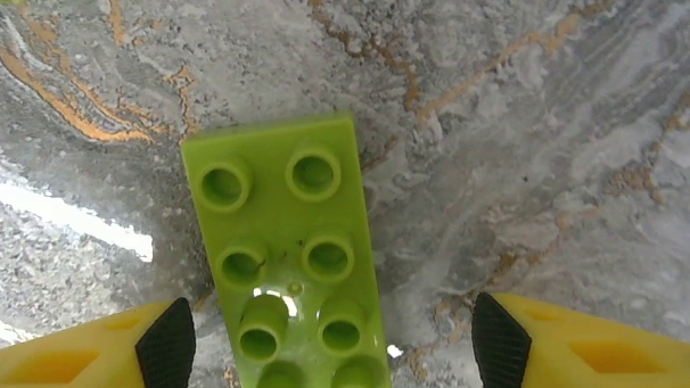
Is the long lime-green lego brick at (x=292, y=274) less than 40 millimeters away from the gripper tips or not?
yes
